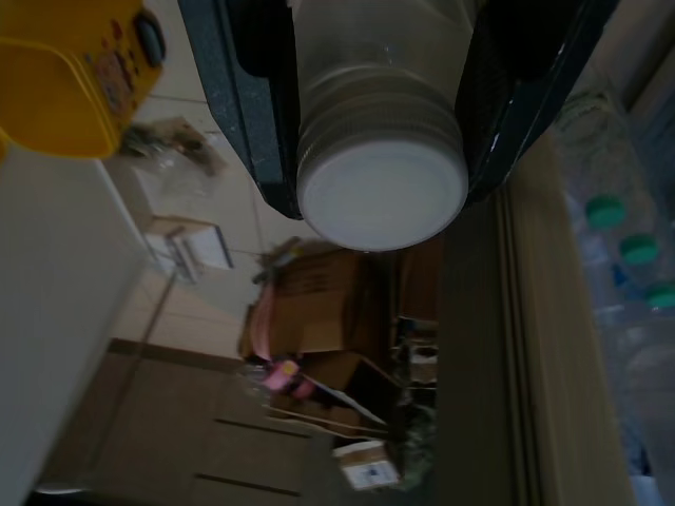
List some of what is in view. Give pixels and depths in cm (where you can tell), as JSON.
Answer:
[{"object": "white-capped bottle", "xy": [383, 158], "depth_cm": 7.1}, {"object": "cardboard box", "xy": [327, 316]}]

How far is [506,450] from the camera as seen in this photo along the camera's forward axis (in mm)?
240

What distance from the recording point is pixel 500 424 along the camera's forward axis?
0.251 meters

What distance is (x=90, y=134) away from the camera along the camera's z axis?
2.852ft

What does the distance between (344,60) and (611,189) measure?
1.402 feet

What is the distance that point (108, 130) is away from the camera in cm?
79.9

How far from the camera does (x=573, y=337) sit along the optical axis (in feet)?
0.949

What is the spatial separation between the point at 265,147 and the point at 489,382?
9.76 inches

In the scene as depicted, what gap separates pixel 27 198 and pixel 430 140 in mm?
1094

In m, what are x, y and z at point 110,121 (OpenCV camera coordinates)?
(-0.441, -0.266, 0.801)

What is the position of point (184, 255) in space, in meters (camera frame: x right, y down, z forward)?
(-0.531, -0.012, 1.437)

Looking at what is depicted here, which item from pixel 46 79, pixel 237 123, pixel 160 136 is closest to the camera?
pixel 237 123

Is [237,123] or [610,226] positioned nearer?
[237,123]

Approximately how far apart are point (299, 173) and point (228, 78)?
0.072 feet

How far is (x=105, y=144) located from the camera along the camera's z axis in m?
0.849

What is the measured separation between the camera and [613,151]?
0.447 m

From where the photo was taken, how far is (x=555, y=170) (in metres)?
0.395

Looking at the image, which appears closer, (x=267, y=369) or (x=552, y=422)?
(x=552, y=422)
